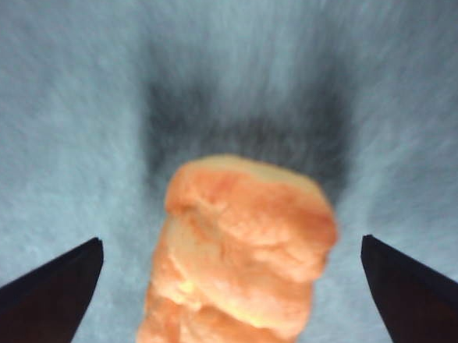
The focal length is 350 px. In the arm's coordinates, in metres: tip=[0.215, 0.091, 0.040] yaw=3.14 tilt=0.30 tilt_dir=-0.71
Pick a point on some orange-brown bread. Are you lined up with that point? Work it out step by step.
Orange-brown bread: at (249, 236)
Going straight down, the gripper lands at: (234, 247)
Error right in the picture ≈ 0.008 m
Error up in the picture ≈ 0.011 m
Picture right, in the arm's axes = (cos(yaw), sin(yaw)) = (cos(3.14), sin(3.14)) = (-1.000, 0.002)
Picture up, in the arm's axes = (-sin(yaw), cos(yaw)) = (-0.002, -1.000)
Move = error right × picture right + error up × picture up = 0.008 × (-1.000, 0.002) + 0.011 × (-0.002, -1.000) = (-0.008, -0.011) m
Target = tip + move = (0.215, 0.091) + (-0.008, -0.011) = (0.207, 0.080) m
Length of the move = √((-0.008)² + (-0.011)²) = 0.014 m
Lined up (within 0.02 m)? 0.014 < 0.02, so yes
